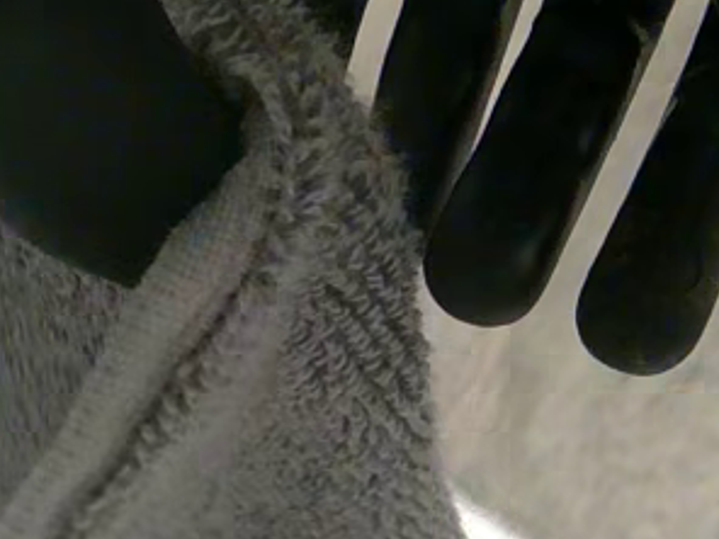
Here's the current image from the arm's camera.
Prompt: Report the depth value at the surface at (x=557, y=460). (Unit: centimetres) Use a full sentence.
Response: Along the camera's viewing axis, the surface at (x=557, y=460) is 67.7 centimetres out.

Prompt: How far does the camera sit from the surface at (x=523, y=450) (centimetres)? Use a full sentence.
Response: The range from the camera to the surface at (x=523, y=450) is 69.0 centimetres.

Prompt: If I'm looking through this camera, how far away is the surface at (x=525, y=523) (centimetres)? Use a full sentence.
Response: The distance between the lens and the surface at (x=525, y=523) is 68.6 centimetres.

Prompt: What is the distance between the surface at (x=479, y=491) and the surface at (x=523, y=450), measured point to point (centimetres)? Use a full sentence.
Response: distance from the surface at (x=479, y=491) to the surface at (x=523, y=450) is roughly 4.7 centimetres

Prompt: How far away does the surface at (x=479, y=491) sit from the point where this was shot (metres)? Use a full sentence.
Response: The distance from the camera to the surface at (x=479, y=491) is 0.703 metres.

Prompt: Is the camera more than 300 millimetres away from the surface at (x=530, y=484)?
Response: Yep

